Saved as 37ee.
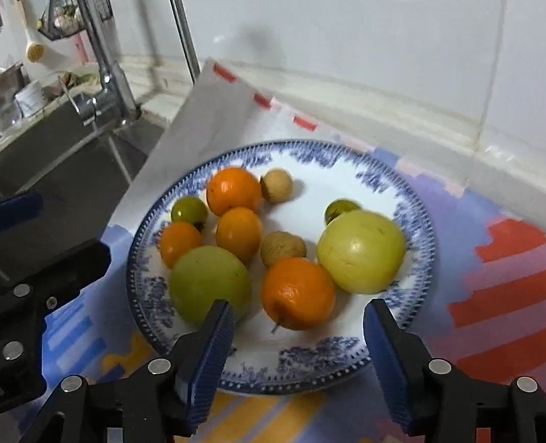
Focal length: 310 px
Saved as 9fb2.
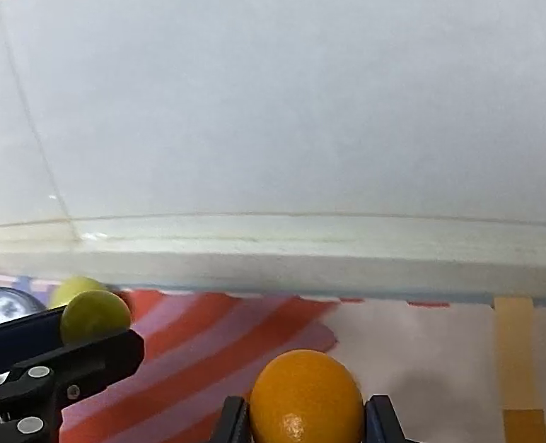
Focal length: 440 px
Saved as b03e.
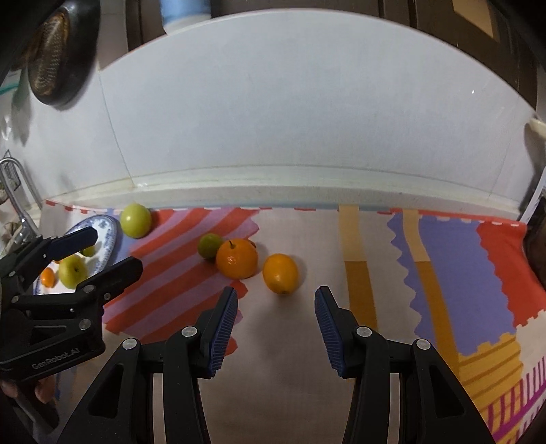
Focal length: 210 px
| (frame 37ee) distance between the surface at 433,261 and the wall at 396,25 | 17cm |
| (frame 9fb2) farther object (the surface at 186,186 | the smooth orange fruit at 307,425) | the surface at 186,186 |
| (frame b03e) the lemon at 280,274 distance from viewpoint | 18cm |
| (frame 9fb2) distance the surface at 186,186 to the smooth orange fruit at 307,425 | 20cm |
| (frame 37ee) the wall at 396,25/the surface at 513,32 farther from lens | the wall at 396,25 |
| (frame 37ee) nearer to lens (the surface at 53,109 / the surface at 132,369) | the surface at 132,369 |
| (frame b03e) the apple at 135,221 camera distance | 23cm |
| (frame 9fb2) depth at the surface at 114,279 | 32cm |
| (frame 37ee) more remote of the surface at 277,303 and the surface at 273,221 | the surface at 273,221 |
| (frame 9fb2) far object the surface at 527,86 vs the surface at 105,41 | the surface at 105,41 |
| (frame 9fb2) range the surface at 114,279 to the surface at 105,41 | 18cm |
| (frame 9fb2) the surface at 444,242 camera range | 24cm |
